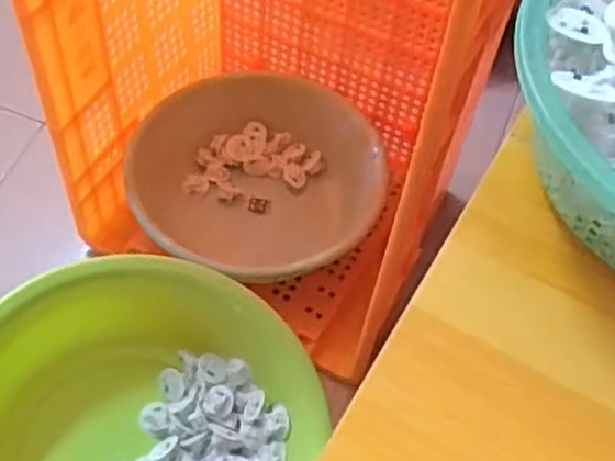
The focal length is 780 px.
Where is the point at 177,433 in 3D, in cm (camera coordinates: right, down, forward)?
(-12.8, 19.9, 76.7)

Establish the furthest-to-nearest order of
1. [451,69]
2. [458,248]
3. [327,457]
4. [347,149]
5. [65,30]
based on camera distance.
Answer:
[347,149], [65,30], [451,69], [458,248], [327,457]

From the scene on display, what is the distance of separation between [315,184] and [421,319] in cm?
63.0

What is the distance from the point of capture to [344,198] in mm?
967

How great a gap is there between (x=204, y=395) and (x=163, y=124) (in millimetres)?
342

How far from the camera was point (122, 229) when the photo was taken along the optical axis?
988 millimetres

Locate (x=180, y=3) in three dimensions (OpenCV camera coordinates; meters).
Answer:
(-0.150, -0.268, 0.917)

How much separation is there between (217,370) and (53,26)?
369 mm

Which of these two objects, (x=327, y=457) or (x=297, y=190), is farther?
(x=297, y=190)

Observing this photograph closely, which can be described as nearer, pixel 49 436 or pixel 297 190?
pixel 49 436

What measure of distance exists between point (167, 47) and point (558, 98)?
2.163ft

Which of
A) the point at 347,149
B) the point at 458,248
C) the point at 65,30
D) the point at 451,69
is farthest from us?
the point at 347,149

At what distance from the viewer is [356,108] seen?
973 mm

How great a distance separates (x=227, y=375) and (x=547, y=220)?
441 mm

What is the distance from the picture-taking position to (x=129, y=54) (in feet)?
2.848

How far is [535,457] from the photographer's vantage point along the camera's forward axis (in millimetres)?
370

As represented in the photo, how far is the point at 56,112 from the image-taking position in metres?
0.789

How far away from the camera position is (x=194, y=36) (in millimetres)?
976

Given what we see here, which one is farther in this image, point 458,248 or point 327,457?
point 458,248

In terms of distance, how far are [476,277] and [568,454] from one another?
0.096 meters

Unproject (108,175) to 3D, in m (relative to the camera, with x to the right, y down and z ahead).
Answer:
(-0.239, -0.067, 0.931)

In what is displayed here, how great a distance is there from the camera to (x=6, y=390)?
0.699 m

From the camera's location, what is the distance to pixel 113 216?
97.2 cm
